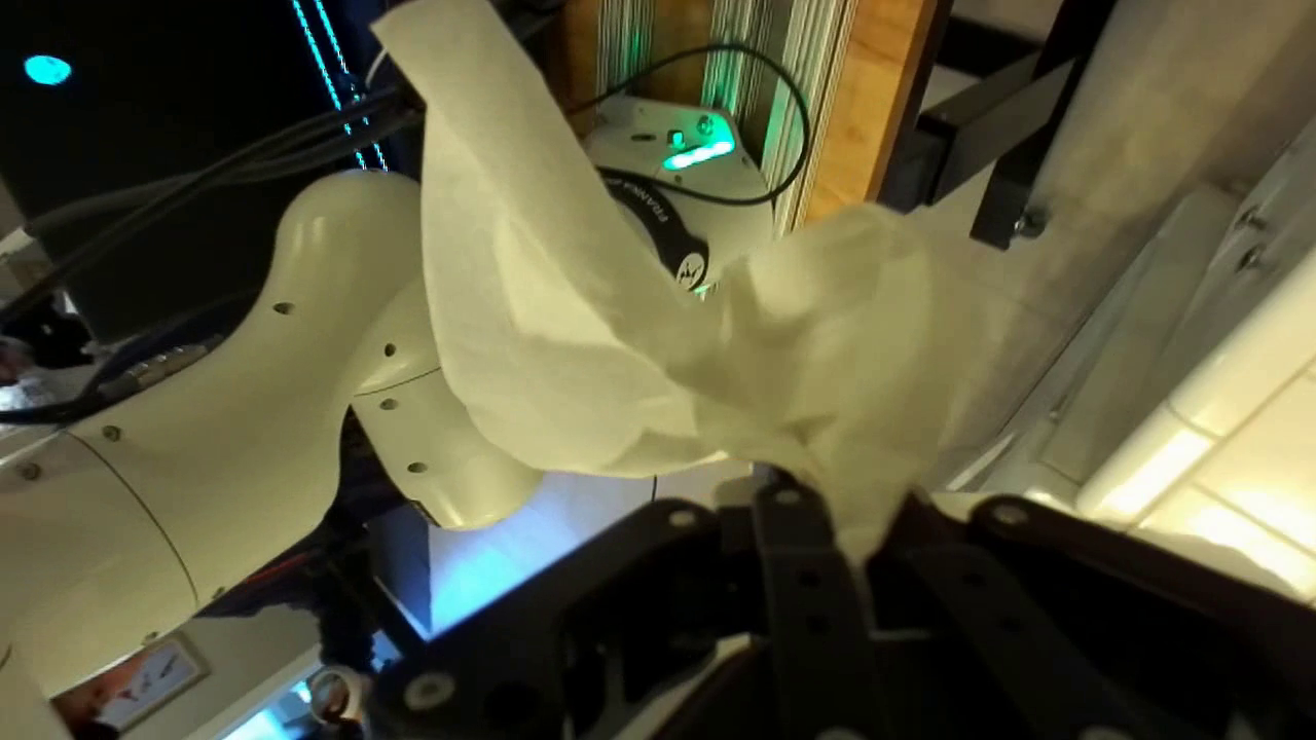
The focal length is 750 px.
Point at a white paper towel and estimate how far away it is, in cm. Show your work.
Position in the image: (619, 378)
Opposite edges: (422, 187), (933, 456)
Size in the image = √((933 - 422)² + (456 - 187)²) = 577 px
Physical size ≈ 11.4 cm
Depth = focal length · physical size / size in the image = 750 · 11.4 / 577 = 14.8 cm
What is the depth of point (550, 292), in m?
0.16
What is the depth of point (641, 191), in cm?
63.4
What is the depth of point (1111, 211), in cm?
138.0
